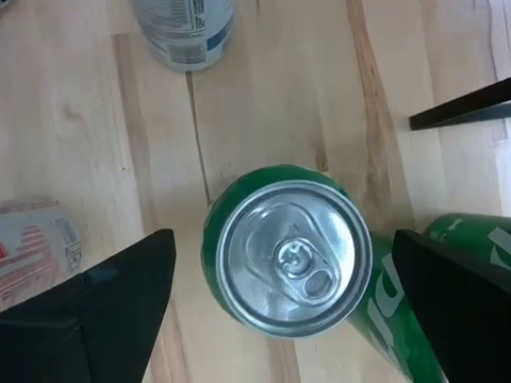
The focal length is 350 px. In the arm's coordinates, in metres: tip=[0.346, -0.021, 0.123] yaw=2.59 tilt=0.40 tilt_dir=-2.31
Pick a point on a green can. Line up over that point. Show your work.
Green can: pixel (285, 252)
Where the gripper would land: (291, 243)
Error right in the picture ≈ -0.002 m
Error up in the picture ≈ -0.003 m
Picture right, in the arm's axes = (cos(yaw), sin(yaw)) = (cos(2.59), sin(2.59)) = (-0.852, 0.524)
Picture up, in the arm's axes = (-sin(yaw), cos(yaw)) = (-0.524, -0.852)
Move = error right × picture right + error up × picture up = -0.002 × (-0.852, 0.524) + (-0.003) × (-0.524, -0.852) = (0.003, 0.002) m
New position = tip + move = (0.346, -0.021) + (0.003, 0.002) = (0.349, -0.019) m
Length of the move = √(0.003² + 0.002²) = 0.004 m
Lined up to begin with (within 0.02 m)? 0.004 < 0.02, so yes
